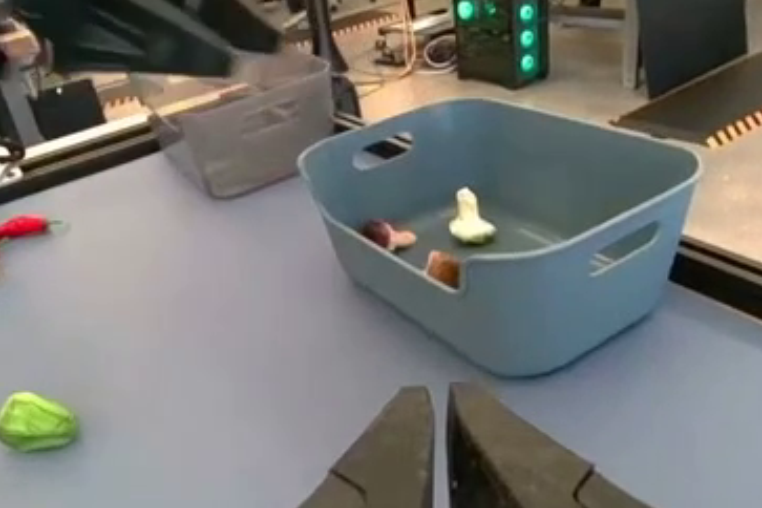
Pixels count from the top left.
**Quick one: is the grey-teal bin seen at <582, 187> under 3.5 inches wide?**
No

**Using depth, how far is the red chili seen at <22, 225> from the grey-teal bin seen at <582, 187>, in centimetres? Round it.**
Approximately 46 centimetres

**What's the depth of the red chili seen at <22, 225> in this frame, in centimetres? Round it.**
Approximately 59 centimetres

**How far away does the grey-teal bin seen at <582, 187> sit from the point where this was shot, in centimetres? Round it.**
Approximately 41 centimetres

